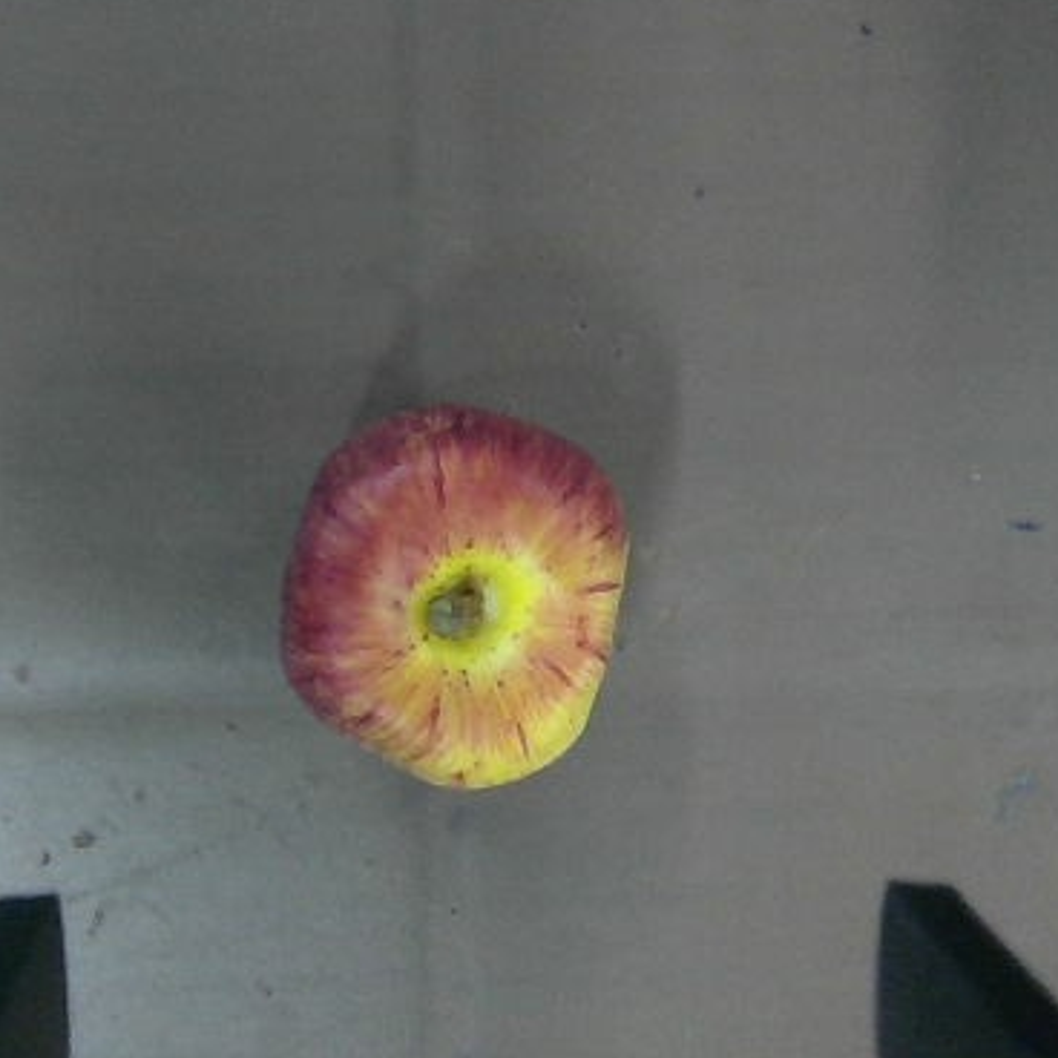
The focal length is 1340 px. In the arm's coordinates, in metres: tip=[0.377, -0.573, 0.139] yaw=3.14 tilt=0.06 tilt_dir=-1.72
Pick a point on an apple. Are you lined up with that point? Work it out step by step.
Apple: pixel (458, 562)
Going straight down, the gripper lands at: (433, 757)
Offset right in the image ≈ 0.006 m
Offset up in the image ≈ 0.033 m
Image right, in the arm's axes = (cos(yaw), sin(yaw)) = (cos(3.14), sin(3.14)) = (-1.000, 0.002)
Image up, in the arm's axes = (-sin(yaw), cos(yaw)) = (-0.002, -1.000)
Move = offset right × image right + offset up × image up = 0.006 × (-1.000, 0.002) + 0.033 × (-0.002, -1.000) = (-0.006, -0.033) m
Target = tip + move = (0.377, -0.573) + (-0.006, -0.033) = (0.371, -0.606) m
Length of the move = √((-0.006)² + (-0.033)²) = 0.034 m
Lined up (within 0.02 m)? 0.034 ≥ 0.02, so no
